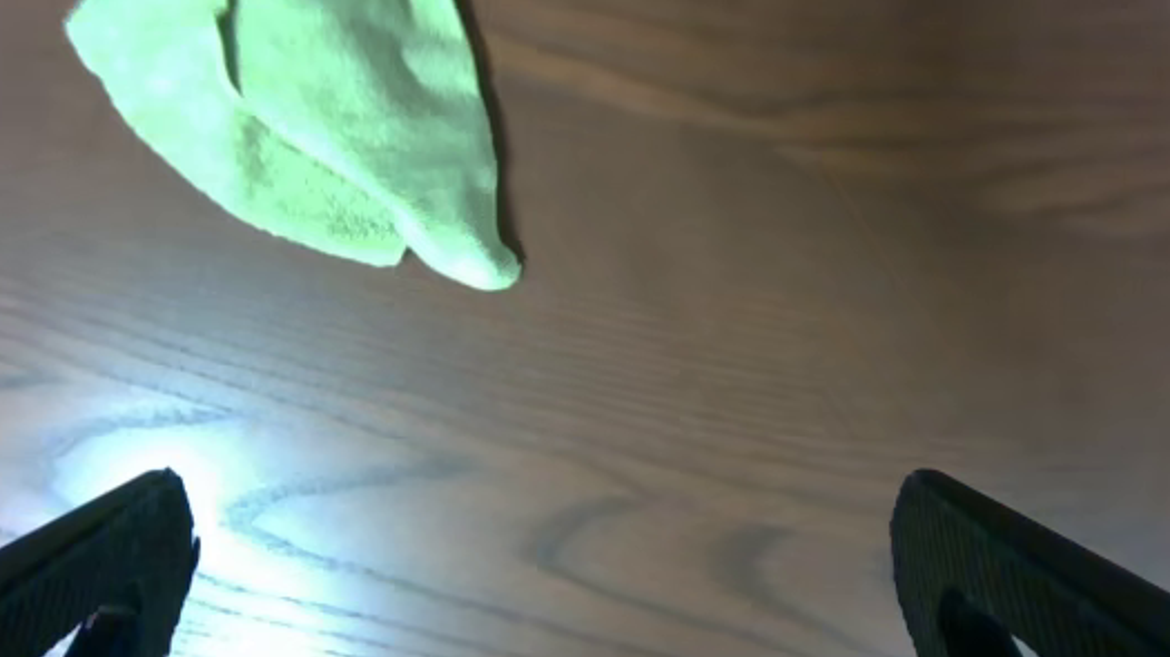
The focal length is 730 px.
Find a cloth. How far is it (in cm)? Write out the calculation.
Location: (266, 34)
Endpoints: (133, 128), (470, 49)
Apparent size = √((470 - 133)² + (128 - 49)²) = 346 px
True size ≈ 15.7 cm
Depth = focal length · true size / apparent size = 730 · 15.7 / 346 = 33.1 cm
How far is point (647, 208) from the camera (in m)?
0.35
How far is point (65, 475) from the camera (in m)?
0.33
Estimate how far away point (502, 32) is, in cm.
34.4
